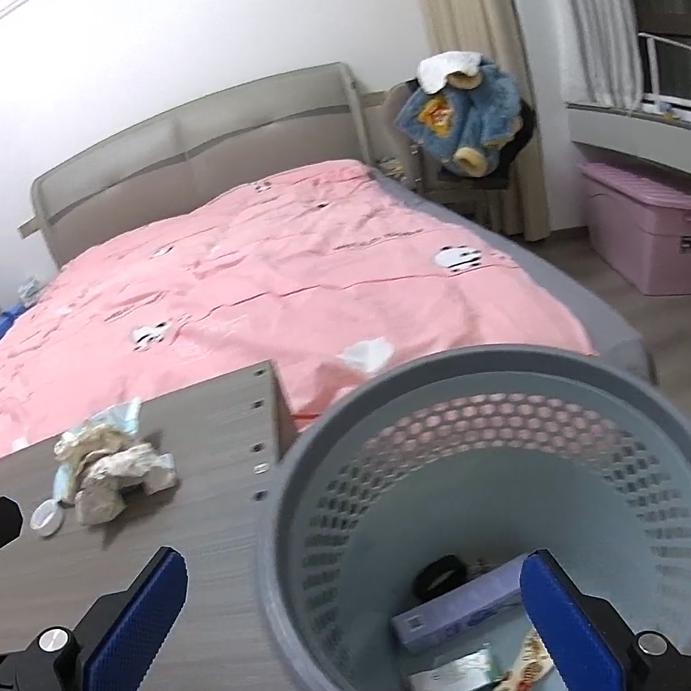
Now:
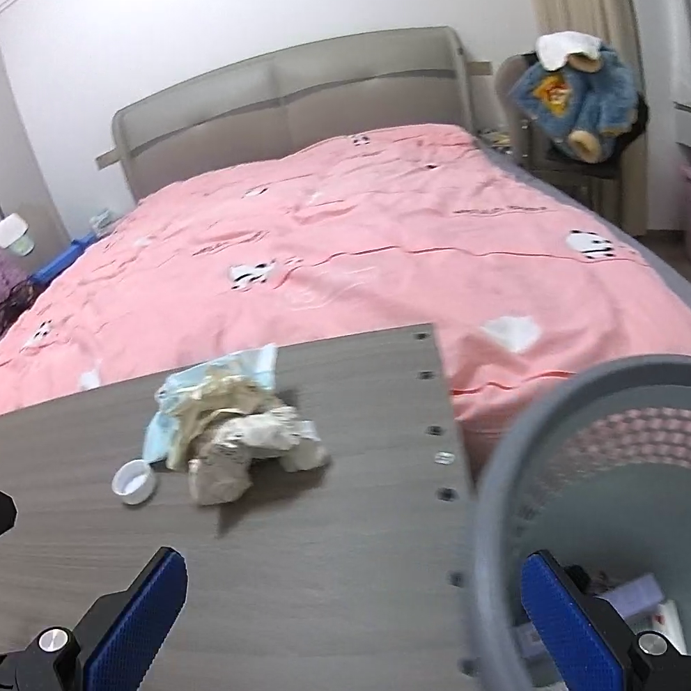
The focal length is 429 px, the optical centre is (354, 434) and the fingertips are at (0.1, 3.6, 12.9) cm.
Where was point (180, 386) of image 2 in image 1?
[71, 438]
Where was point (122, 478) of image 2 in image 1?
[38, 516]
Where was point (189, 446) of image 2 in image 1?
[75, 483]
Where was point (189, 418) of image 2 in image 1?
[74, 461]
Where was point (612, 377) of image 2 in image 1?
[412, 374]
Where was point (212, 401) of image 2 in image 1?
[88, 446]
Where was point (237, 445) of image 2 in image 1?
[104, 476]
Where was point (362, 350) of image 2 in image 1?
[213, 391]
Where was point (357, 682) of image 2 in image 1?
[192, 644]
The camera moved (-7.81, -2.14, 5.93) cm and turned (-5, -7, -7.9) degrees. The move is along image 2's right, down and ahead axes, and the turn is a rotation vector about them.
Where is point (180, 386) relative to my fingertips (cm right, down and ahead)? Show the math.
In image 1: (71, 438)
Lens distortion: too large to triangulate
Depth: about 27.1 cm
Right of the camera: about -11.8 cm
Down from the camera: about -3.2 cm
From the fingertips = (right, down, depth) - fingertips = (-11.8, -3.2, 27.1) - (0.1, 3.6, 12.9) = (-11.9, -6.8, 14.2) cm
Between the fingers? no
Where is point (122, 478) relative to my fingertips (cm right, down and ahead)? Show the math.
In image 1: (38, 516)
Lens distortion: too large to triangulate
Depth: about 26.1 cm
Right of the camera: about -15.8 cm
Down from the camera: about 3.0 cm
From the fingertips = (right, down, depth) - fingertips = (-15.8, 3.0, 26.1) - (0.1, 3.6, 12.9) = (-15.9, -0.6, 13.2) cm
Between the fingers? no
